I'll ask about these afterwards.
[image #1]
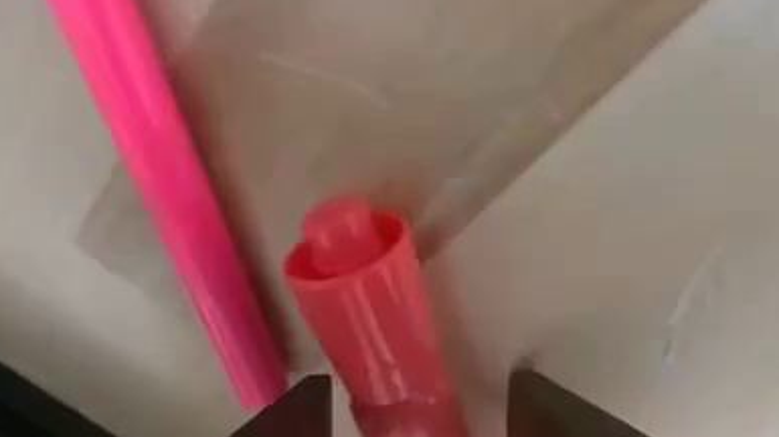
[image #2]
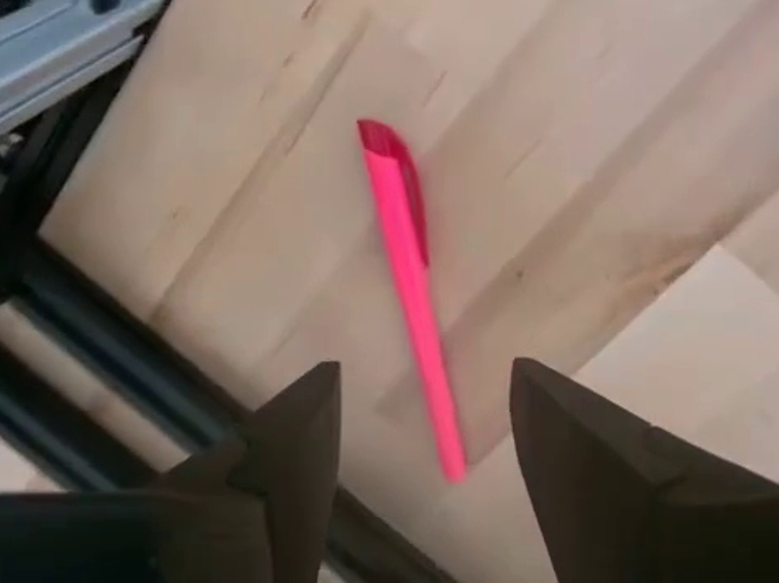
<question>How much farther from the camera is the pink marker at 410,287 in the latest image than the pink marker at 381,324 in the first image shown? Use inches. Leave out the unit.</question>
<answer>3.8</answer>
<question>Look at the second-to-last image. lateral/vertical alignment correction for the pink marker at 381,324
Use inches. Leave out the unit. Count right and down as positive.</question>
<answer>(-0.3, -0.8)</answer>
